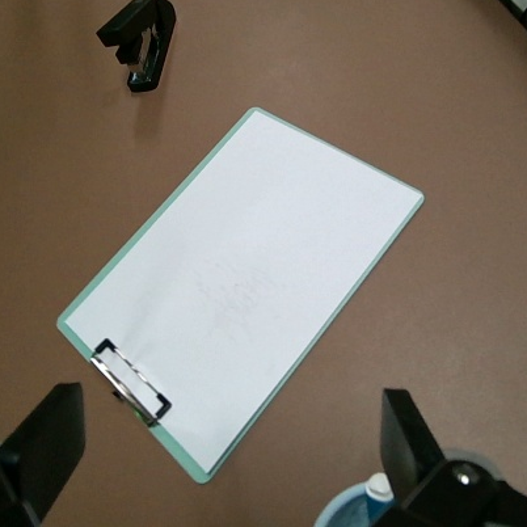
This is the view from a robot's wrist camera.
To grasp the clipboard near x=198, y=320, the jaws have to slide left.
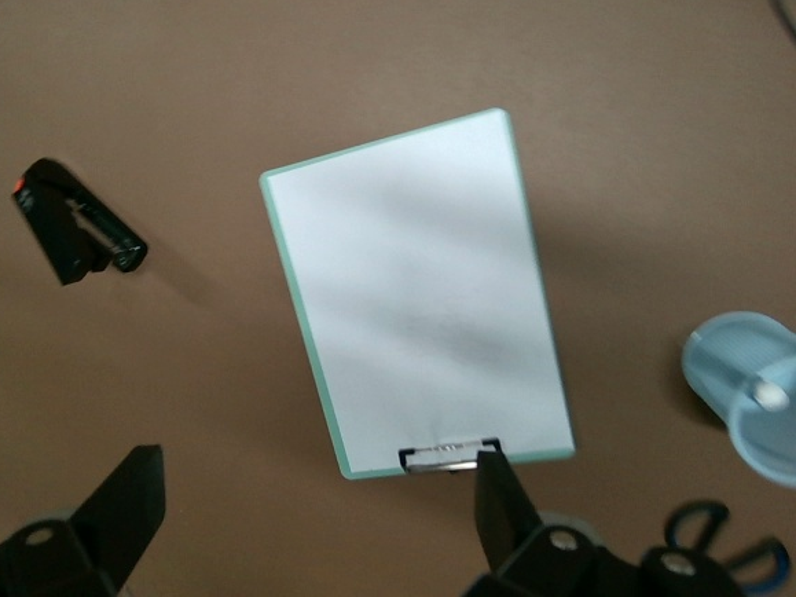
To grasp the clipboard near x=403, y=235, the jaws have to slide right.
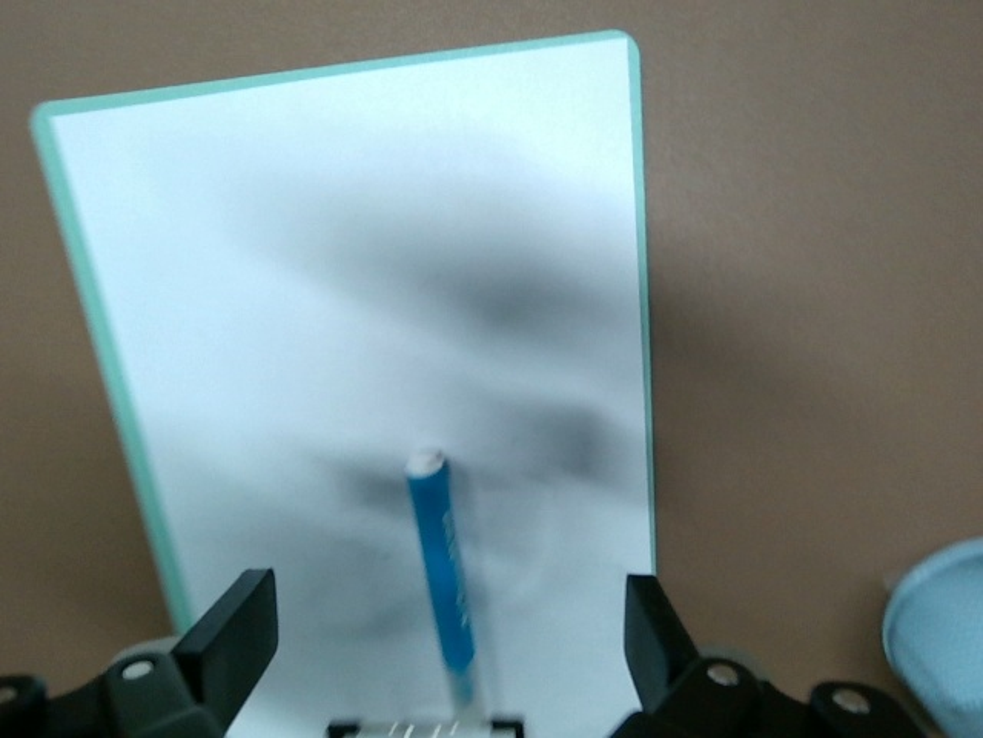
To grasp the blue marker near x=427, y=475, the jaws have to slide left.
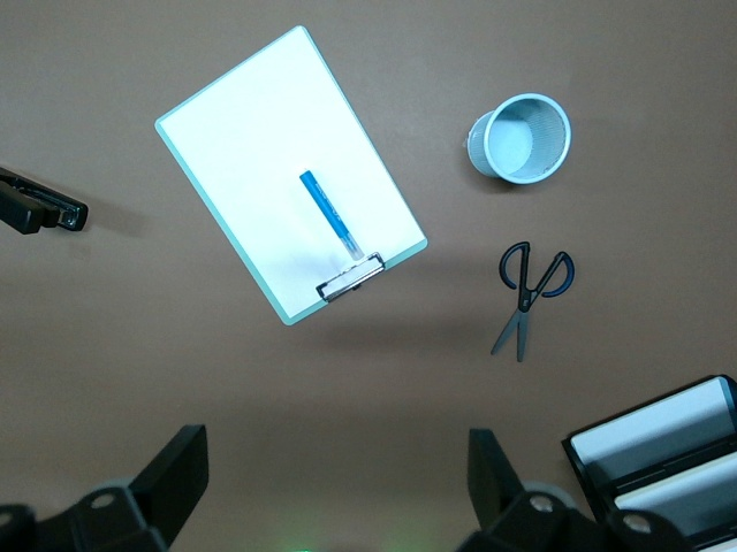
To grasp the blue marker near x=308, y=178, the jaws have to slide left.
